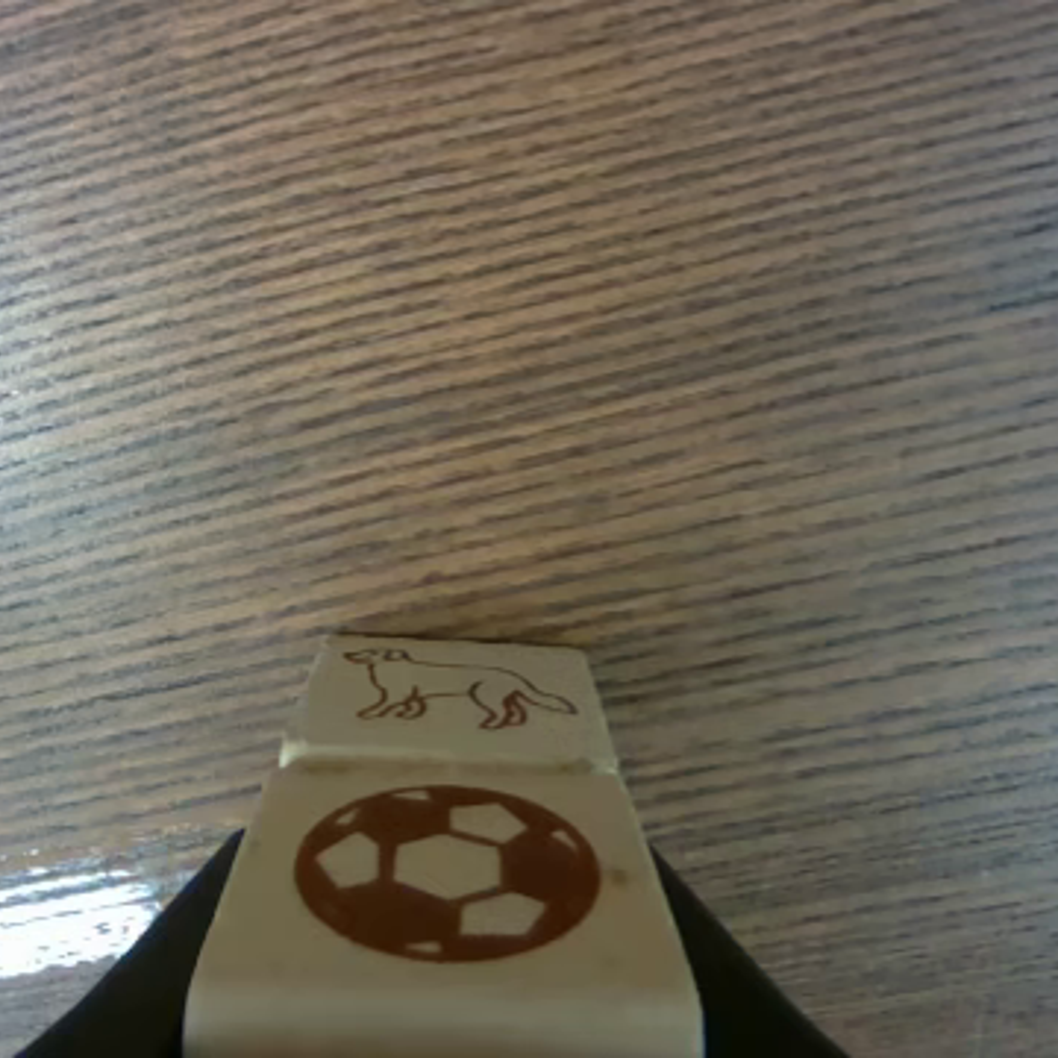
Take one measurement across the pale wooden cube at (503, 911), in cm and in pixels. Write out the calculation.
Actual size ≈ 3.3 cm
Edge pixels: (218, 911), (668, 911)
Size in pixels = 668 - 218 = 450 px
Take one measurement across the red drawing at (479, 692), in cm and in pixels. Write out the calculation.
Actual size ≈ 2.1 cm
Edge pixels: (372, 683), (568, 701)
Size in pixels = √((568 - 372)² + (701 - 683)²) = 197 px
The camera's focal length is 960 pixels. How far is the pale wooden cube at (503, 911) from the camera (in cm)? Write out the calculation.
Distance from the camera = focal length · actual size / size in pixels = 960 · 3.3 / 450 = 7.0 cm
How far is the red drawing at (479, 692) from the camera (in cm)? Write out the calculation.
Distance from the camera = focal length · actual size / size in pixels = 960 · 2.1 / 197 = 10.2 cm
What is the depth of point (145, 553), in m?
0.112
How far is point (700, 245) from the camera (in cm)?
10.1
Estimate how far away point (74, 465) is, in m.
0.109
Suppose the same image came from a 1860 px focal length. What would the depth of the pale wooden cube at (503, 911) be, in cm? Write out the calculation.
Distance from the camera = focal length · actual size / size in pixels = 1860 · 3.3 / 450 = 13.6 cm
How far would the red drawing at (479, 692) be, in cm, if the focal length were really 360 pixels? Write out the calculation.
Distance from the camera = focal length · actual size / size in pixels = 360 · 2.1 / 197 = 3.8 cm
